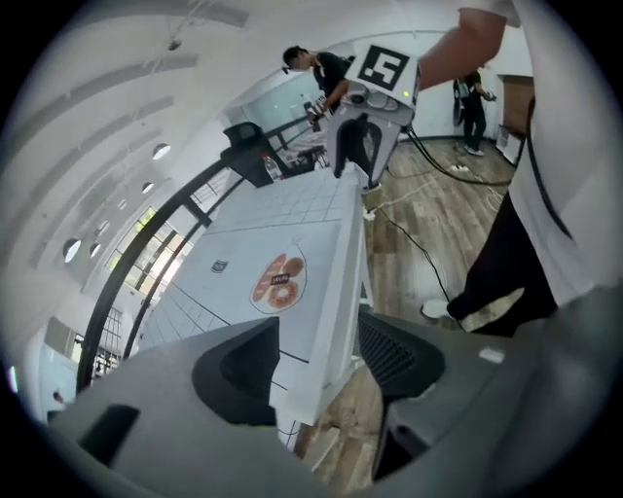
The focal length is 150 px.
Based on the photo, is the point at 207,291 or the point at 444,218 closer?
the point at 207,291

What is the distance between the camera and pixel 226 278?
0.386 meters

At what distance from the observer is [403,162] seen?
1848 mm

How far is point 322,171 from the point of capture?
0.615m

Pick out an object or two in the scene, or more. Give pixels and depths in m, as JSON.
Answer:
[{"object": "rail", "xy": [340, 281], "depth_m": 0.169}]

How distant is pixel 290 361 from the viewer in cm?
19.5

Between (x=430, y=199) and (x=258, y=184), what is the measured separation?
160.9 cm

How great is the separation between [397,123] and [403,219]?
1.290 metres

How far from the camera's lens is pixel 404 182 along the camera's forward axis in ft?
5.096

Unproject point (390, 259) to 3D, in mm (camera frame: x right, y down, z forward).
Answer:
(578, 90, 1050)

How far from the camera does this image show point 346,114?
0.176 meters

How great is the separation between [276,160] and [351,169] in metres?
0.912

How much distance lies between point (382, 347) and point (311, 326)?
18.4 centimetres

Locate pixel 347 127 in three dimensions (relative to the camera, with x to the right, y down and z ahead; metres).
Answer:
(0.051, -0.190, 0.192)

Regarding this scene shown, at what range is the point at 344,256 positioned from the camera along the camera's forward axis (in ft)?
0.625

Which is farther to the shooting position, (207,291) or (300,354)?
(207,291)

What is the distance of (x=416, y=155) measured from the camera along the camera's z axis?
1.882 m

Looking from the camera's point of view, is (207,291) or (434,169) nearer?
(207,291)
